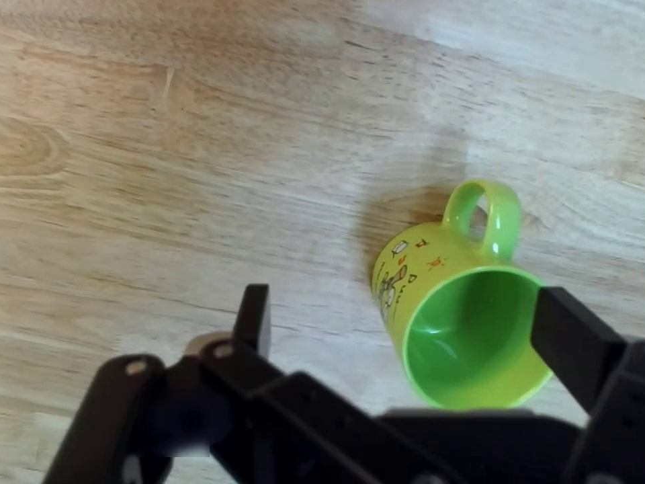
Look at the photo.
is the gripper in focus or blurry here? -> The gripper is a bit blurry, especially along the bottom edge.
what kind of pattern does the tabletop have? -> It has a light wood grain with darker streaks.
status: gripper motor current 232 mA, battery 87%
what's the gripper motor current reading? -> 232 mA
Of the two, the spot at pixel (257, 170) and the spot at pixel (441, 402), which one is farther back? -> the spot at pixel (257, 170)
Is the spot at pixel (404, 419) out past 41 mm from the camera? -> yes
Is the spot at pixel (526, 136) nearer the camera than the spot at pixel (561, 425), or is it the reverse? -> the spot at pixel (561, 425)
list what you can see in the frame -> A yellow-green mug on its side, a wooden surface, and black gripper parts.
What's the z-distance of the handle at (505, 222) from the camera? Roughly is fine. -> ~250 mm
